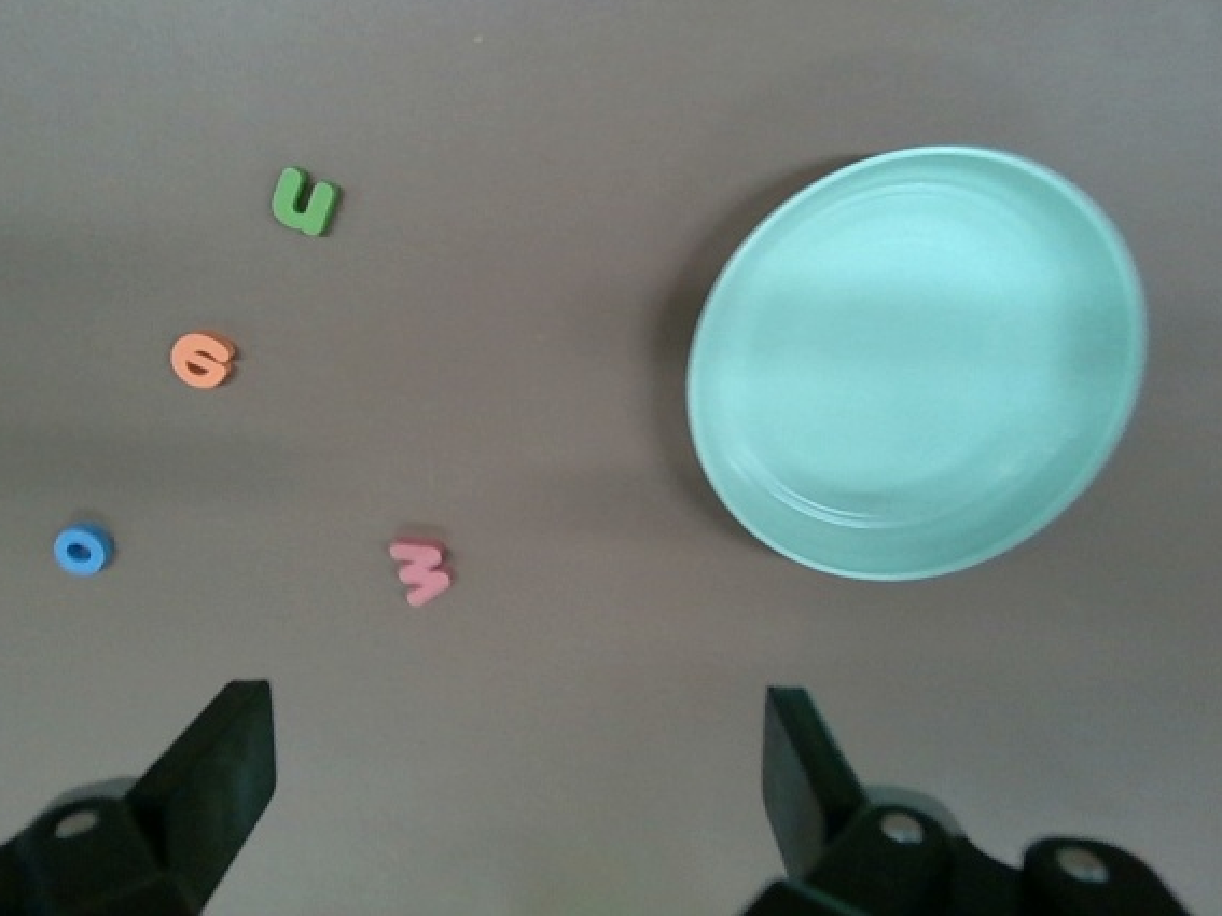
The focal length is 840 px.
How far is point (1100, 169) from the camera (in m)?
0.361
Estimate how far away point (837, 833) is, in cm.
11.1
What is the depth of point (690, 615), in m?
0.432
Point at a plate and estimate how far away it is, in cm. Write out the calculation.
Position in the image: (917, 361)
Opposite edges: (703, 470), (1131, 256)
Size in pixels = sqrt((1131 - 703)**2 + (470 - 256)**2) = 479 px
Physical size ~ 20.1 cm
Distance from the camera = focal length * physical size / size in pixels = 840 * 20.1 / 479 = 35.2 cm
